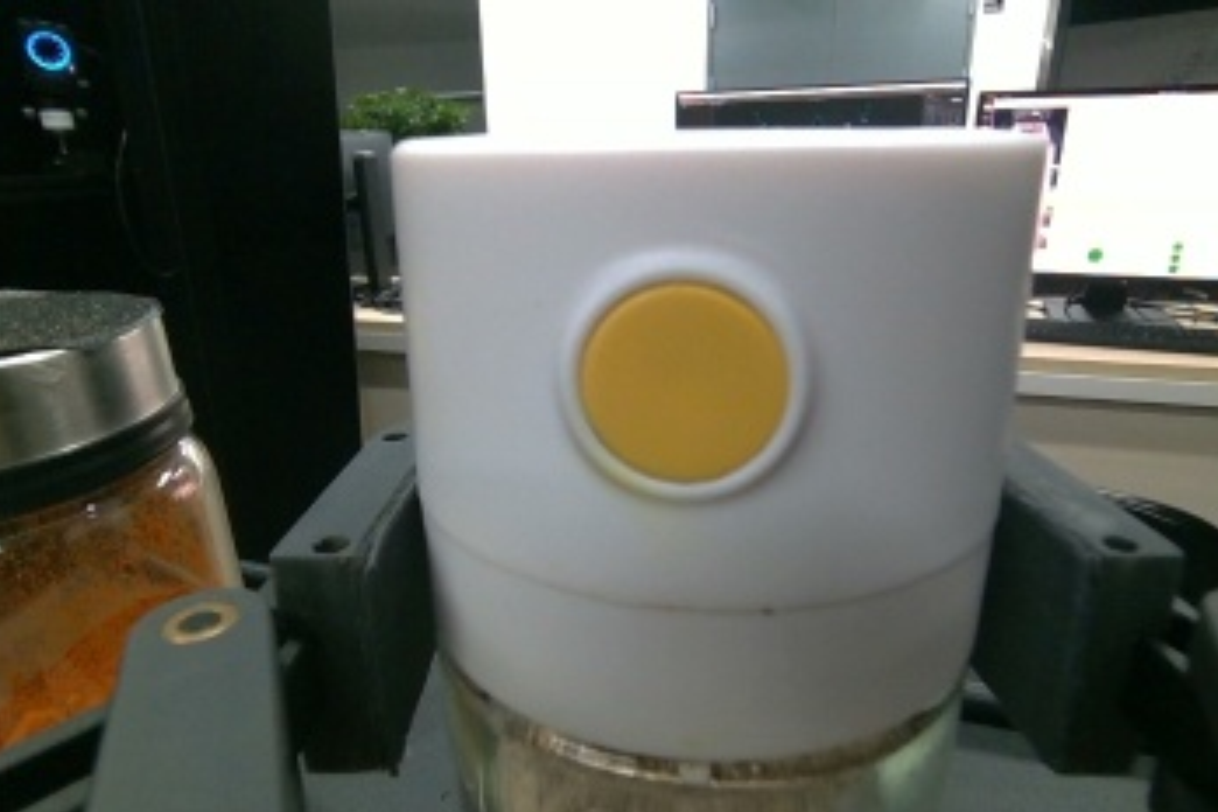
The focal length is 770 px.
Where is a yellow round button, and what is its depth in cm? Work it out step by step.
Location: (684, 369)
Endpoints: (579, 381), (789, 381)
Span in the image = 789 - 579 = 210 px
True span ~ 1.6 cm
Depth = focal length * true span / span in the image = 770 * 1.6 / 210 = 5.9 cm
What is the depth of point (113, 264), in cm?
131.7
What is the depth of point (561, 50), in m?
3.52
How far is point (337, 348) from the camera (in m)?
1.43
